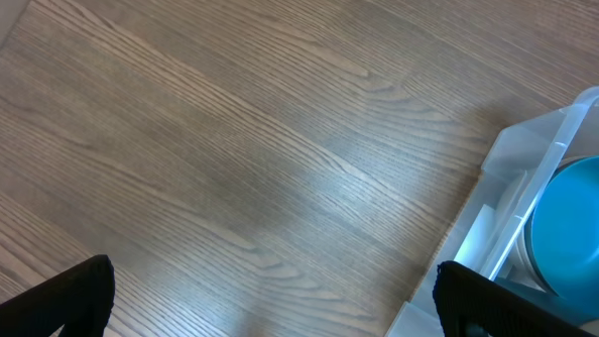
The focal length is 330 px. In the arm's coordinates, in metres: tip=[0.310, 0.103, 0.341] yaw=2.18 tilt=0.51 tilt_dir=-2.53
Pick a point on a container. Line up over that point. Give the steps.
Container: pixel (518, 171)
Going straight down, the gripper lands at: (276, 196)
Gap right in the picture: about 0.282 m
Gap up in the picture: about 0.036 m
Picture right, in the arm's axes = (cos(yaw), sin(yaw)) = (cos(2.18), sin(2.18)) = (-0.572, 0.820)
Picture up, in the arm's axes = (-sin(yaw), cos(yaw)) = (-0.820, -0.572)
Move = gap right * picture right + gap up * picture up = 0.282 * (-0.572, 0.820) + 0.036 * (-0.820, -0.572) = (-0.191, 0.211) m
Target = tip + move = (0.310, 0.103) + (-0.191, 0.211) = (0.119, 0.314) m
Distance to move = sqrt((-0.191)^2 + 0.211^2) = 0.285 m
Lined up already (within 0.02 m)? 0.285 >= 0.02, so no
